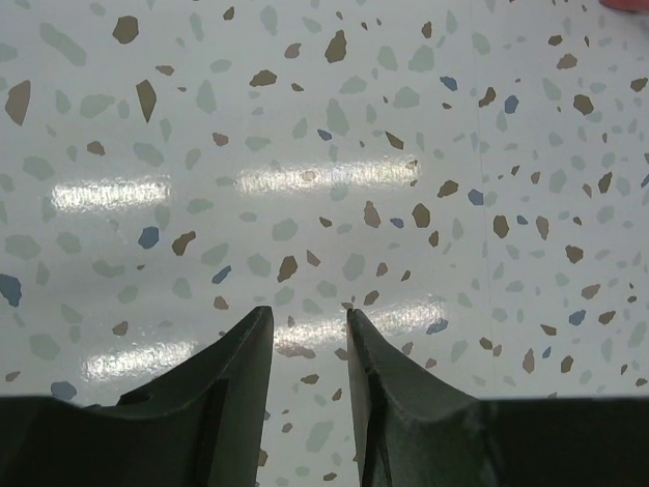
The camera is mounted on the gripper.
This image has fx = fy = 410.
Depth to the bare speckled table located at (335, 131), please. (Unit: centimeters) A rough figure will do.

around 29 centimeters

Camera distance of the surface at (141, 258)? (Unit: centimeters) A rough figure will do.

around 27 centimeters

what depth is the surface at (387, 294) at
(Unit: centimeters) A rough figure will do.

around 31 centimeters

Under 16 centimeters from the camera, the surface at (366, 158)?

no

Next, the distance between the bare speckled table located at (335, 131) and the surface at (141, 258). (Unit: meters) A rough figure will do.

around 0.16 meters

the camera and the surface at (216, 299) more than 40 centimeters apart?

no

